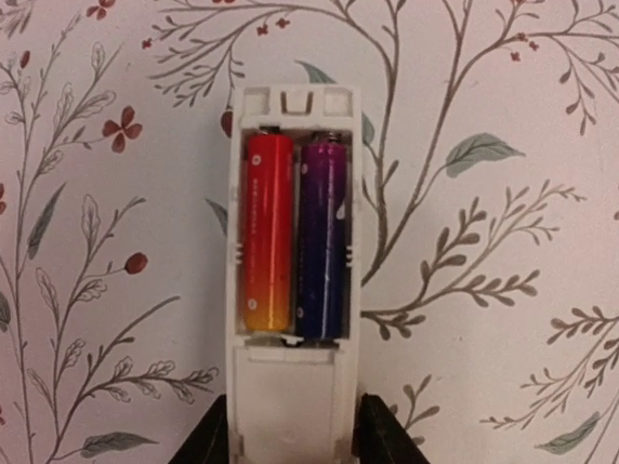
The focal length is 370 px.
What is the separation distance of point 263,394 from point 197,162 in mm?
65

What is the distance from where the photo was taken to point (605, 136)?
9.7cm

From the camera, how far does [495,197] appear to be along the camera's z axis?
0.098 metres

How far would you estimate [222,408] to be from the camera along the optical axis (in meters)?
0.083

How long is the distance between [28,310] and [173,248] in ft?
0.208

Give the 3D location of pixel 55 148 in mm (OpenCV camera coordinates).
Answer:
(-86, -28, 102)

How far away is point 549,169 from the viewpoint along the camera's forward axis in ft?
0.319

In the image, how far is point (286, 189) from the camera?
8.1 cm

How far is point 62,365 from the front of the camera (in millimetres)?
100

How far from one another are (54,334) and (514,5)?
0.195 m

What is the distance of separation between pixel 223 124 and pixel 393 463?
0.312 ft

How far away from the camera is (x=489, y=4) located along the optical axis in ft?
0.327

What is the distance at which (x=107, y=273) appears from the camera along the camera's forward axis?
0.100m

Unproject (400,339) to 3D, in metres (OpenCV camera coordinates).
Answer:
(0.025, 0.030, 0.097)

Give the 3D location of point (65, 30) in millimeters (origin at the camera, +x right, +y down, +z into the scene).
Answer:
(-92, -76, 104)

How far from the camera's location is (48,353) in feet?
0.329

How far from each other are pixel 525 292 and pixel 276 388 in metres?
0.076

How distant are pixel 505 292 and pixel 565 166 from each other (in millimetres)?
45
